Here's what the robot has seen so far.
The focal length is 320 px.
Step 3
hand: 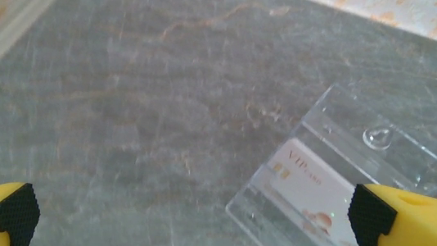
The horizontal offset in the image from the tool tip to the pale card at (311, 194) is 0.090 metres right.
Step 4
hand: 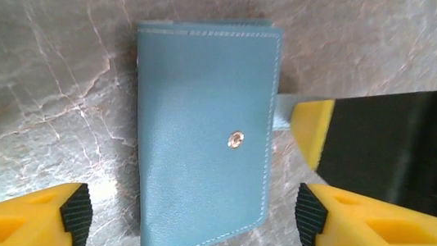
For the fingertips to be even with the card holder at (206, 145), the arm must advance 0.046 metres.
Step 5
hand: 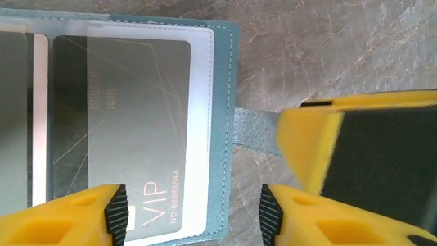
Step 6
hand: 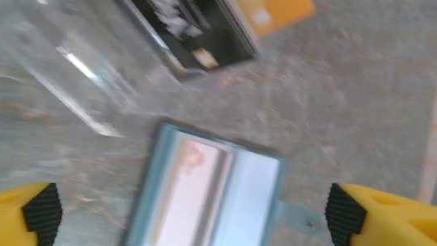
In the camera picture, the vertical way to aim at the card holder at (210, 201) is down.
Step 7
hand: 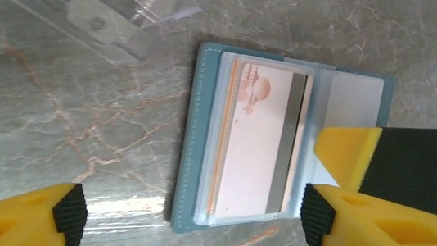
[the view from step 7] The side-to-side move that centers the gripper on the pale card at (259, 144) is 0.037 metres right.
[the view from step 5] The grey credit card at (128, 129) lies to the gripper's left.
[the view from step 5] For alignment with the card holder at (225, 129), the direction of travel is right.
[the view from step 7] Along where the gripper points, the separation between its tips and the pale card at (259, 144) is 0.080 metres.
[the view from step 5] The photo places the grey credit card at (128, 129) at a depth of 0.130 metres.
